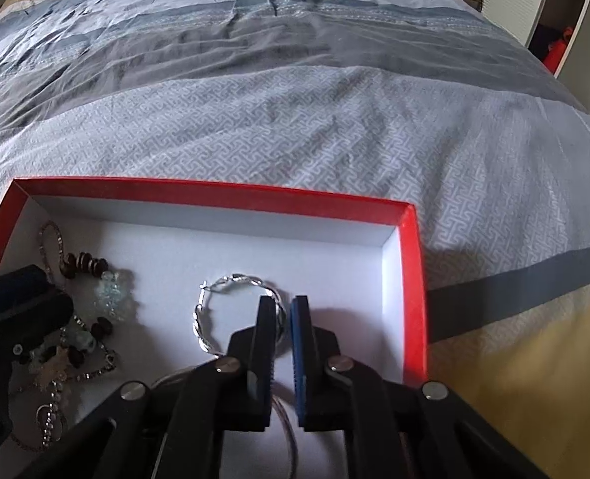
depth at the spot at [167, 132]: 7.0 in.
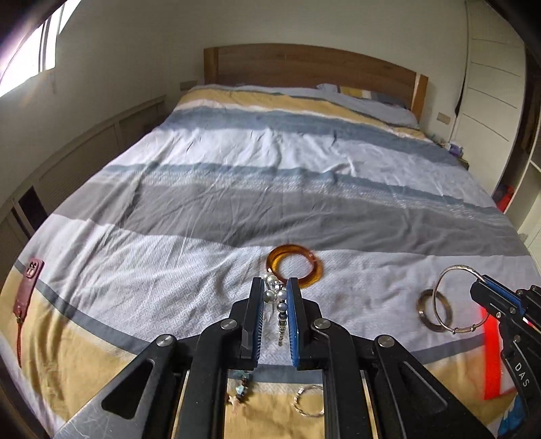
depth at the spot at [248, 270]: 11.5 in.
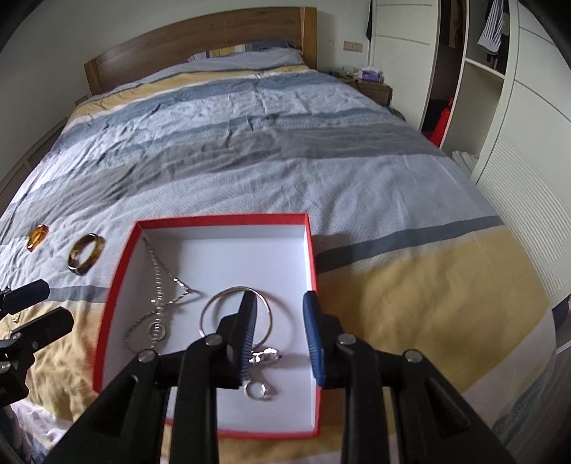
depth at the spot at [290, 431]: 5.2 in.
